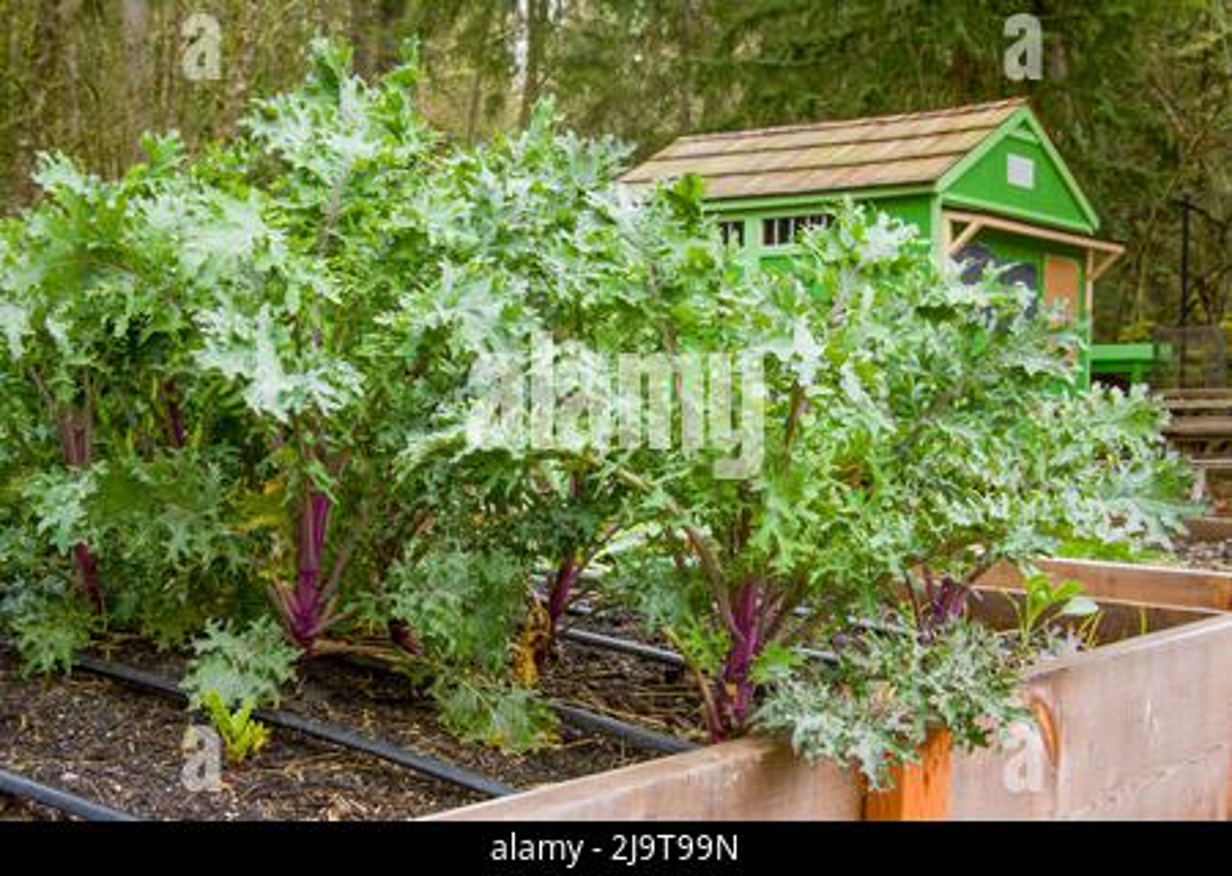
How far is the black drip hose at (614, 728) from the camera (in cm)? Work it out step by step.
Edges: (551, 704), (695, 748)
Actual size ≈ 25.3 cm
Size in the image = √((695 - 551)² + (748 - 704)²) = 151 px
Focal length ≈ 1380 px
Depth = focal length · actual size / size in the image = 1380 · 25.3 / 151 = 231.2 cm
